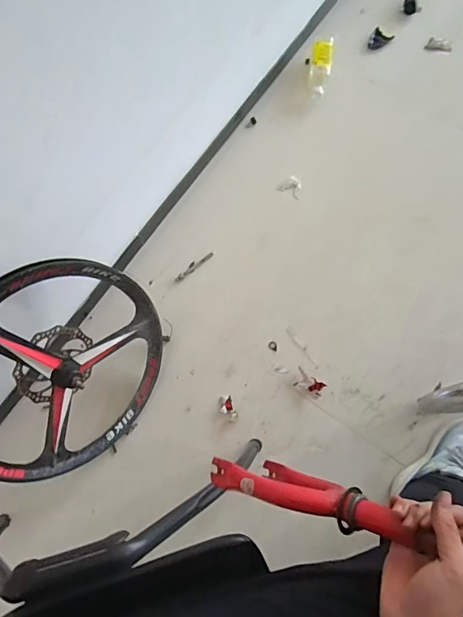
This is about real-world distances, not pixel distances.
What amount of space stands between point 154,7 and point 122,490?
2.878ft

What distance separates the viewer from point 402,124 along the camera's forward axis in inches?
45.07

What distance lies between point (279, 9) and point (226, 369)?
2.583 ft

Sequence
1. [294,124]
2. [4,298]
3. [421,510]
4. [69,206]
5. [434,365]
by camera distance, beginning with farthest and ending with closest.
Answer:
[294,124], [434,365], [69,206], [4,298], [421,510]

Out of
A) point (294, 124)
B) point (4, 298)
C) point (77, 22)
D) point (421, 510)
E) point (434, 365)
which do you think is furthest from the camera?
point (294, 124)

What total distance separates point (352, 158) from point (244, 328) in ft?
1.843

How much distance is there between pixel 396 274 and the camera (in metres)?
1.002

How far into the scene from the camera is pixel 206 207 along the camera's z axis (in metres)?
1.015

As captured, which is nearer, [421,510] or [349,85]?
[421,510]

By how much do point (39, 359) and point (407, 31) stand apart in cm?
123.6

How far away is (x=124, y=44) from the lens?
2.079 ft

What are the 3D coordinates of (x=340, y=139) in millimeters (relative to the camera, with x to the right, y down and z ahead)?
(292, -452, 1120)

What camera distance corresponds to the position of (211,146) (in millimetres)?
1009

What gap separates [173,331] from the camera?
0.950 m

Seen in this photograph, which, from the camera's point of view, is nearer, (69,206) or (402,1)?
(69,206)

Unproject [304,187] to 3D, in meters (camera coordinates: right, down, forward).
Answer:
(0.182, -0.302, 1.041)

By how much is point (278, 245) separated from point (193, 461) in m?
0.526

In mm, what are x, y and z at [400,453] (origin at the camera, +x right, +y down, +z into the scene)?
(355, 305, 882)

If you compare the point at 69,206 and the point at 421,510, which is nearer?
the point at 421,510

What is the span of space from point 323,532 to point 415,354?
0.427m

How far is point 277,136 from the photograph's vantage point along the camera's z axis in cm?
107.7

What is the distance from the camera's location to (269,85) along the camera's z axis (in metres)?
1.083

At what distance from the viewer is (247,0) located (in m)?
0.772
